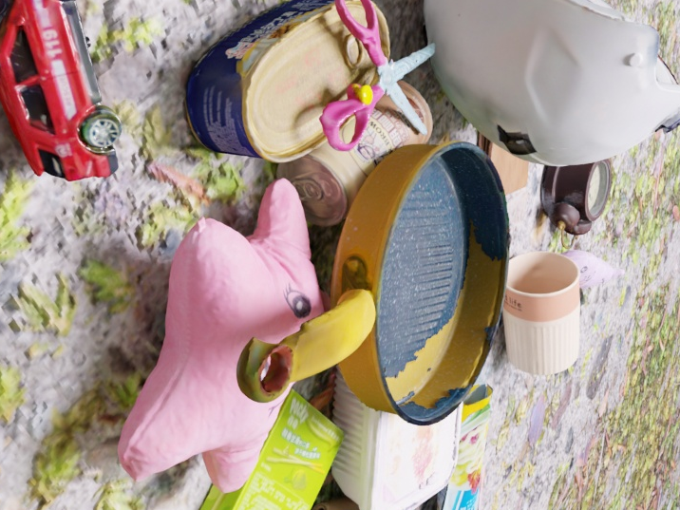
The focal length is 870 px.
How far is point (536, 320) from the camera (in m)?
0.891
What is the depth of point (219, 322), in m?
0.466
